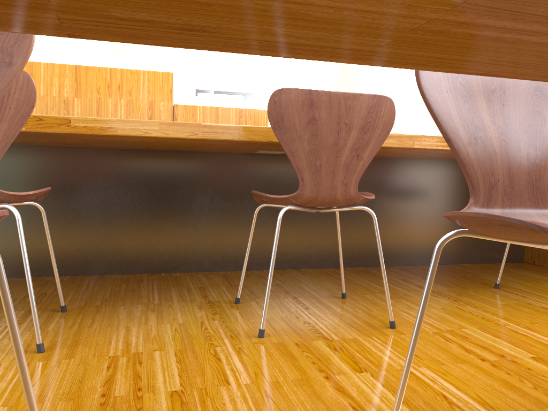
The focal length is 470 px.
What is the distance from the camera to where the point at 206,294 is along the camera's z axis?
179 centimetres

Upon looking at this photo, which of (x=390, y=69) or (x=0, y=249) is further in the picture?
(x=390, y=69)

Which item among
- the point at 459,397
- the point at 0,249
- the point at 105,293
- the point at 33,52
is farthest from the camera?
the point at 33,52

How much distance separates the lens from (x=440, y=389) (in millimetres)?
1018

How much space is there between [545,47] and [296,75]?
7.03 metres

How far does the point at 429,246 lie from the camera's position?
2513mm

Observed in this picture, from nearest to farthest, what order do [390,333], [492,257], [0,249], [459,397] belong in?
[459,397] < [390,333] < [0,249] < [492,257]

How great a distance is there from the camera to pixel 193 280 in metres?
2.03

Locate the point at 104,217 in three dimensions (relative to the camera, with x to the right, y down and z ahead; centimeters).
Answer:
(-74, 5, 208)

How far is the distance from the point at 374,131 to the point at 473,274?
1.26 m

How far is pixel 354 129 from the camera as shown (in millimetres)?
1361

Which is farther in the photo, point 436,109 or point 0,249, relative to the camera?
point 0,249

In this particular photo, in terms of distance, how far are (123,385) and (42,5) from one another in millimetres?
871

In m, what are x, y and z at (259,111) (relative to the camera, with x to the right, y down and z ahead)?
(-0.08, -0.49, 2.46)

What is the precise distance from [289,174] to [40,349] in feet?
4.55

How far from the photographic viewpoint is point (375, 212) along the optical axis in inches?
95.3

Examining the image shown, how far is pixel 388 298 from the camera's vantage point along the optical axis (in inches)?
56.2

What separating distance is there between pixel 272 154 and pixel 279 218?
0.95 metres

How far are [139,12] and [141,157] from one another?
6.04ft

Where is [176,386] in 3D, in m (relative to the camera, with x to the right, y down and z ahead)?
(-0.21, 0.38, 1.00)

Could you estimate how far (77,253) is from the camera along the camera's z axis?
2.06 meters

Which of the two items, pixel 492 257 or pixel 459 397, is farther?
pixel 492 257

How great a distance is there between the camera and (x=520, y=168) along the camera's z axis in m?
0.84
